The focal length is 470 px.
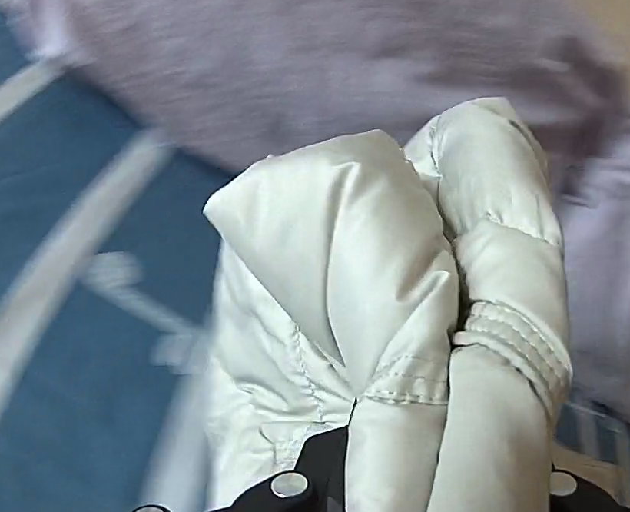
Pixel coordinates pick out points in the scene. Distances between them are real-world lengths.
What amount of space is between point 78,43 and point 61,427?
0.963 feet

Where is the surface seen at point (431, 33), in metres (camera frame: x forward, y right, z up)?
(0.353, 0.087, 0.184)

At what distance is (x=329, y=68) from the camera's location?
0.364 metres

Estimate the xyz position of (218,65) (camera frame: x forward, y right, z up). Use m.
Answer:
(0.365, -0.085, 0.154)

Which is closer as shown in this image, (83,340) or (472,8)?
(83,340)

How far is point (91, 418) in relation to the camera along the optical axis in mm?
247

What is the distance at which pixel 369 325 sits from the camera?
9.3cm

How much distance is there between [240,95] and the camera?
0.381 m

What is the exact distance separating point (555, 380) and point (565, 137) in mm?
440

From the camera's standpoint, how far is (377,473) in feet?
0.242

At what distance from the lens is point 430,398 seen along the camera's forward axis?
0.268 ft

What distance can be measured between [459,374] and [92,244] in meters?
0.291

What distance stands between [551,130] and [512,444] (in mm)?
434

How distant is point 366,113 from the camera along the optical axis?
0.382 meters

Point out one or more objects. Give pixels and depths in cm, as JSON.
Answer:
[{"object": "bunched sleeve", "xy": [384, 267], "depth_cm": 9.3}, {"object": "ribbed cuff", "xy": [515, 344], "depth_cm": 8.3}]

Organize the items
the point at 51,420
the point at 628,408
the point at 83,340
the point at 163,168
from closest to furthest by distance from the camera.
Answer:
the point at 51,420, the point at 83,340, the point at 163,168, the point at 628,408

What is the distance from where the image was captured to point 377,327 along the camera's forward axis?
0.299 ft

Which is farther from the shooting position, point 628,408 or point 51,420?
point 628,408
